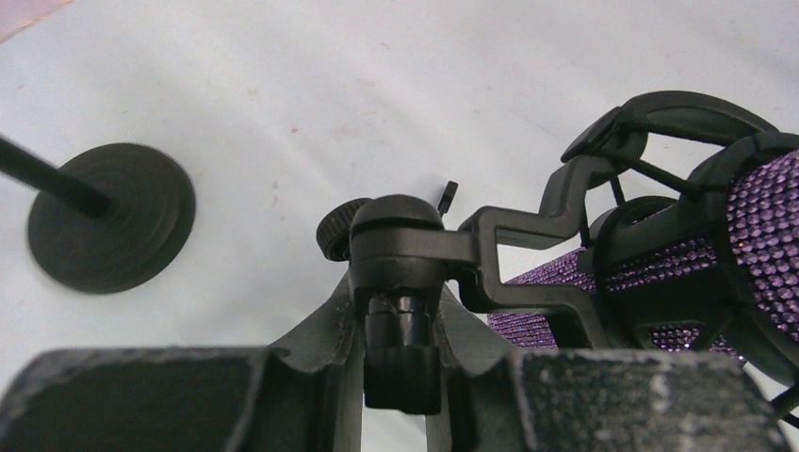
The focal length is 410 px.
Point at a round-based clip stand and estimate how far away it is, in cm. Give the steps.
Location: (112, 212)
Opposite edges: (30, 214), (192, 222)
Apparent size = √((192 - 30)² + (222 - 214)²) = 162 px
Actual size ≈ 10.7 cm
Distance from the camera = focal length × actual size / apparent size = 410 × 10.7 / 162 = 27.1 cm
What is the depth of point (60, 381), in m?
0.032
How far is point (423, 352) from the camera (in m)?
0.092
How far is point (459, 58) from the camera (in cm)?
32.6
